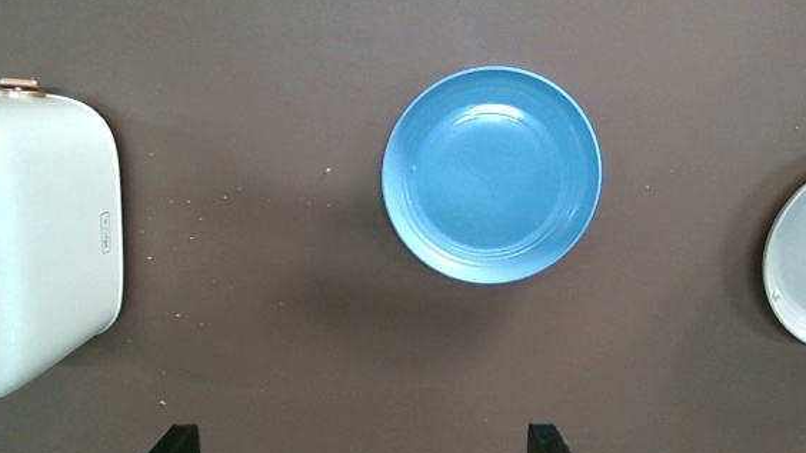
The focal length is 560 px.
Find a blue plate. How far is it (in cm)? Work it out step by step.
Pixel: (492, 163)
Edge pixels: (382, 175), (600, 175)
Span in the image = 600 - 382 = 218 px
Real span ≈ 19.8 cm
Depth = focal length · real span / span in the image = 560 · 19.8 / 218 = 50.9 cm
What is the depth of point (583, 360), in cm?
56.7
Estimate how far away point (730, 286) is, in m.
0.547
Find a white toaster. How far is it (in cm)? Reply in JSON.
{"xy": [29, 162], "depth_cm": 39.4}
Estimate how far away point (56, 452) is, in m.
0.596
